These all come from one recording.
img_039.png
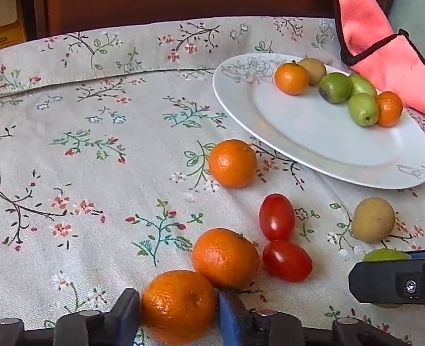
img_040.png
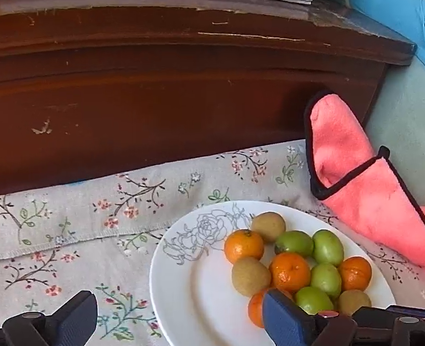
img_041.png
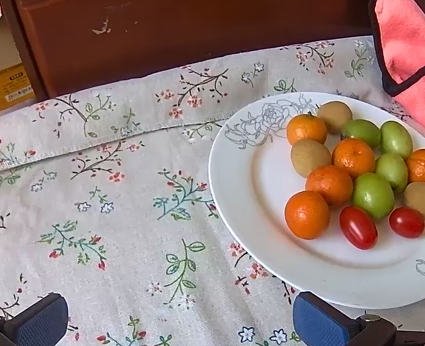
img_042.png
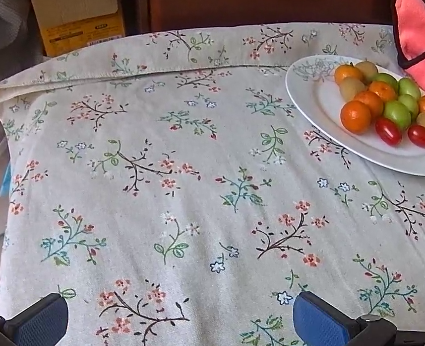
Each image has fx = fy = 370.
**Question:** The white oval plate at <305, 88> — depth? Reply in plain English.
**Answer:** Close to 364mm.

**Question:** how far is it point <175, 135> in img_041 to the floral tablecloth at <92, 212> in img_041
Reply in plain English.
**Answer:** Approximately 95mm.

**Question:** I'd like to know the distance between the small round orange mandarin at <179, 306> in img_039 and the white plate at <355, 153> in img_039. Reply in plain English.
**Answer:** ~202mm

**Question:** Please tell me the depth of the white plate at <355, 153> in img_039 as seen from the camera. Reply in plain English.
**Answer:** The camera is 276mm from the white plate at <355, 153> in img_039.

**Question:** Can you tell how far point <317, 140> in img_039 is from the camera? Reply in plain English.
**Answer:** Depth: 278mm.

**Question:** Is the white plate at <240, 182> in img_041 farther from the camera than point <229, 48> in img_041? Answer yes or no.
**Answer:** No.

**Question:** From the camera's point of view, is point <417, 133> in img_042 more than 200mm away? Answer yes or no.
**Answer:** Yes.

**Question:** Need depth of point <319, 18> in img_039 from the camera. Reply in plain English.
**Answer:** That's 405mm.

